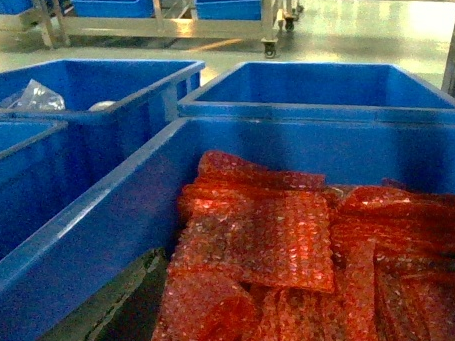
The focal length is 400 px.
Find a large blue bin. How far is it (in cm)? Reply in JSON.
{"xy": [254, 83], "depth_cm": 89.1}
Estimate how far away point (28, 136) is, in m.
0.47
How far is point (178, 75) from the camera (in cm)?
75.0
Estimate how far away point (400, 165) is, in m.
0.48
